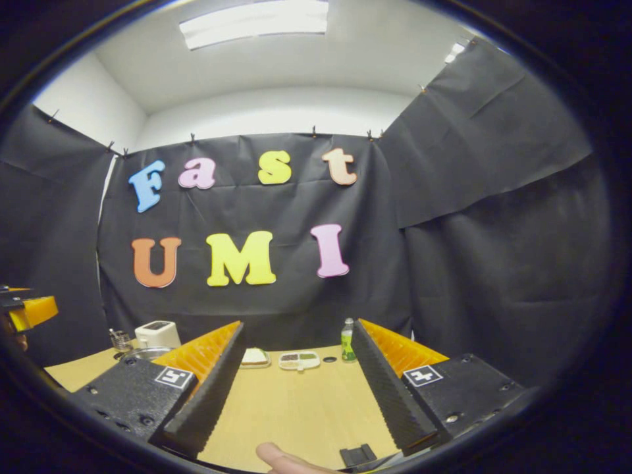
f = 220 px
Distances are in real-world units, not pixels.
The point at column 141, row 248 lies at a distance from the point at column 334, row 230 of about 108.0 cm.
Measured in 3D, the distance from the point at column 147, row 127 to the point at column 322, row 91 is 205.2 cm.
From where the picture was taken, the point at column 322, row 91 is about 187.5 cm away.
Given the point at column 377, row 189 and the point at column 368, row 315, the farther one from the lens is the point at column 377, row 189.
